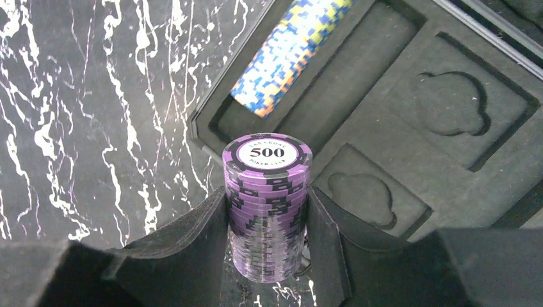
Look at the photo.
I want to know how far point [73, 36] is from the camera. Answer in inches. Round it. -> Approx. 12 inches
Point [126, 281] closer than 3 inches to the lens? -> Yep
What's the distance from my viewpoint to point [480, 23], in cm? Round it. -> Approx. 20 centimeters
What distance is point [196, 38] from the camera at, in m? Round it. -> Approx. 0.29 meters
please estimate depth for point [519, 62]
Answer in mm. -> Approx. 196 millimeters
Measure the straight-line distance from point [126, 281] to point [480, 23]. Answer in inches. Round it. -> Approx. 10 inches
